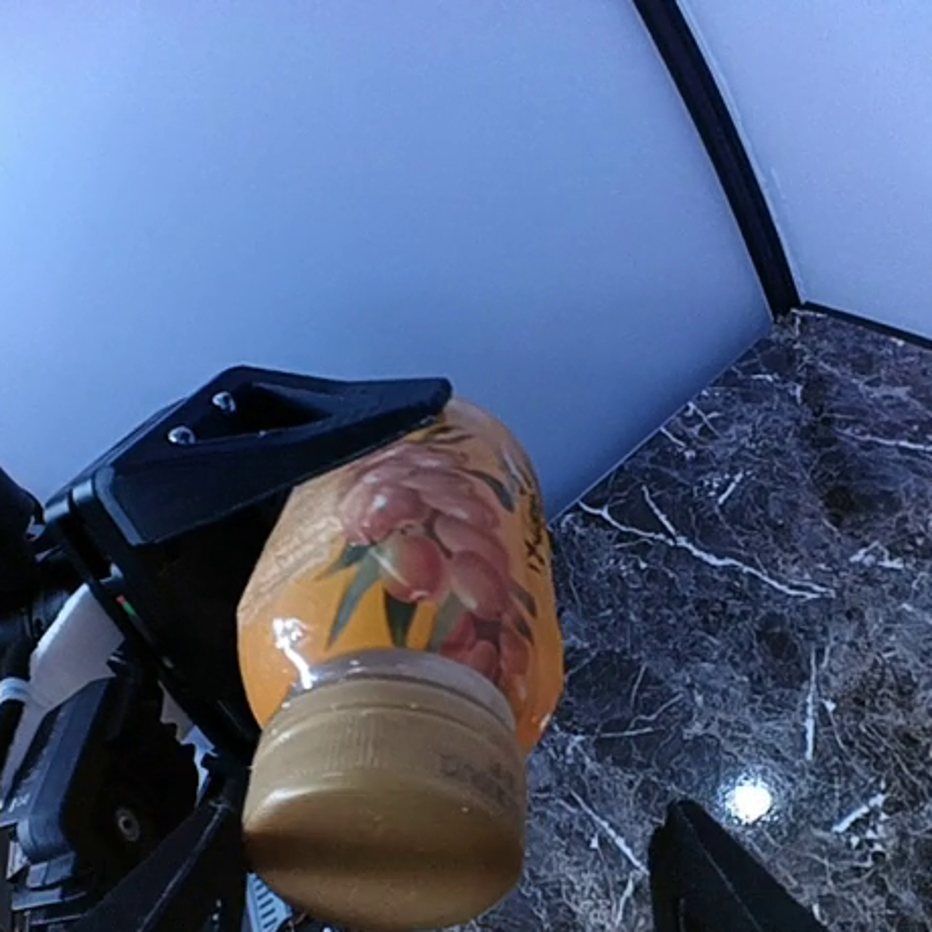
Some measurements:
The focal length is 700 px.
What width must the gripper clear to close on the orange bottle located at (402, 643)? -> 5.8 centimetres
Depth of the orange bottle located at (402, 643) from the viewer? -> 10.3 centimetres
